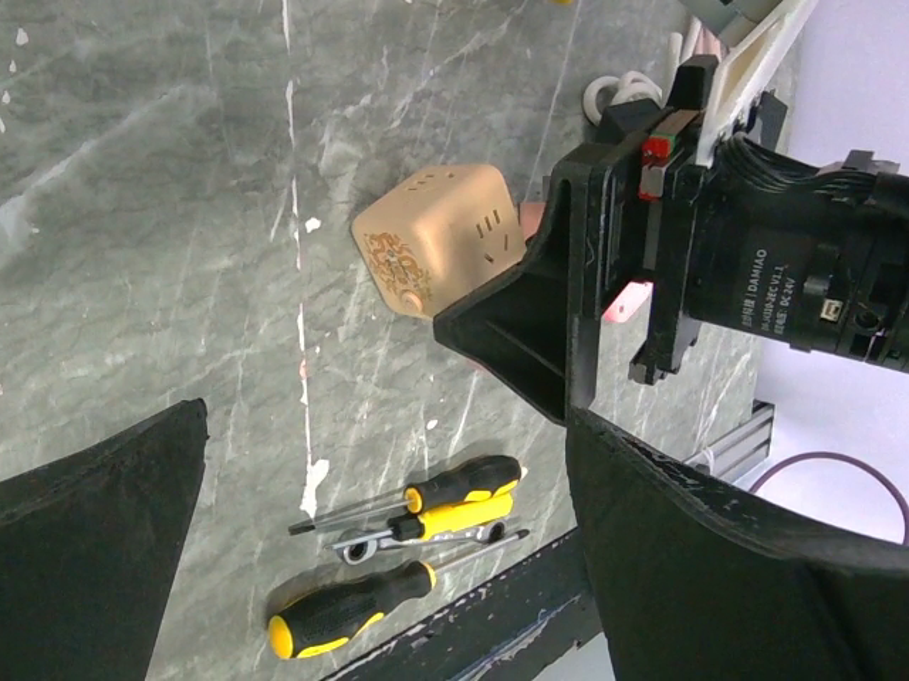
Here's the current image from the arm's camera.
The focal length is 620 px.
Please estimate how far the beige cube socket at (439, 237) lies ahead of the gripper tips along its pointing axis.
The fingertips would draw even with the beige cube socket at (439, 237) after a forward move of 125 mm.
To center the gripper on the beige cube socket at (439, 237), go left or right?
The lateral correction needed for the beige cube socket at (439, 237) is to the right.
